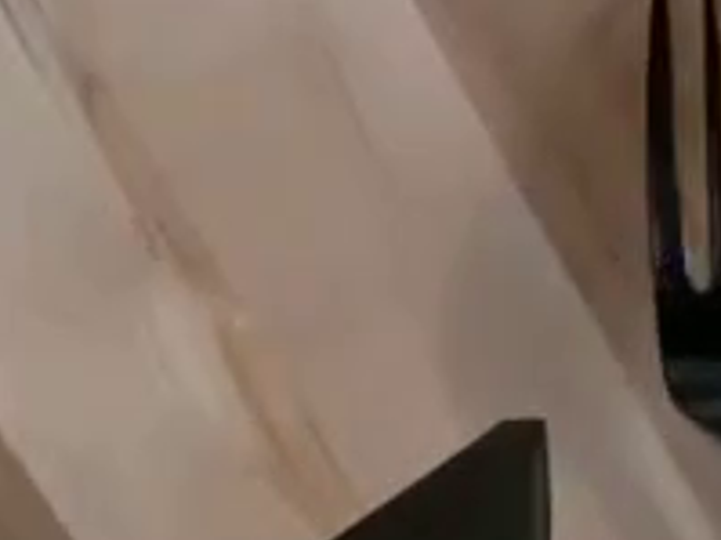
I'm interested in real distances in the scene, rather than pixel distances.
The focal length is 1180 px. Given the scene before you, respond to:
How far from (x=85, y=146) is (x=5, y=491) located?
0.187 ft

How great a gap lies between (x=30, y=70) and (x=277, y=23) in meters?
0.037

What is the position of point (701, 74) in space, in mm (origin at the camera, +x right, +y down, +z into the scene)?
(46, -27, 155)

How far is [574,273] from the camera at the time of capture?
0.551 ft

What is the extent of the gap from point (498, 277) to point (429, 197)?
0.015 meters

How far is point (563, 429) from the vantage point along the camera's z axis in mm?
174

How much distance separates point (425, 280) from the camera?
6.88 inches

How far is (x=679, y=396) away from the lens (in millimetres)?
150

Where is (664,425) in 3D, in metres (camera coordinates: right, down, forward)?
(0.044, 0.023, 0.169)

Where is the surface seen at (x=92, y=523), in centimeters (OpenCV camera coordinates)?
(-4.0, 3.9, 20.0)

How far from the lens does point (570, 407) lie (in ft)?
0.567

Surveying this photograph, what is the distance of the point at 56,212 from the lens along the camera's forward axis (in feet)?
0.621

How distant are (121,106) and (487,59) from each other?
0.175ft

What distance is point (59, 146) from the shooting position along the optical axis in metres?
0.186

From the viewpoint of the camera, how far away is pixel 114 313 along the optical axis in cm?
19.0

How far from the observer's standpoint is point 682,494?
0.561 feet

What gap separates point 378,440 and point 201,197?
4.4 centimetres
